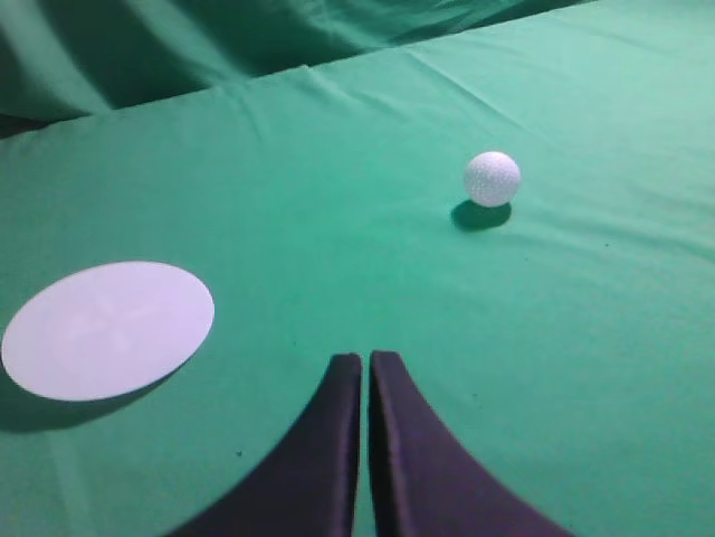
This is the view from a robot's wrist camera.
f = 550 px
* **point (400, 53) z-depth (mm):** 724
* **distance from camera to point (400, 95) (mm):** 608
* **camera-nearest of the ball @ (492, 178) and point (263, 489):** point (263, 489)
* **point-to-point distance point (478, 207)–the flat white round plate @ (107, 327) (mm):** 267
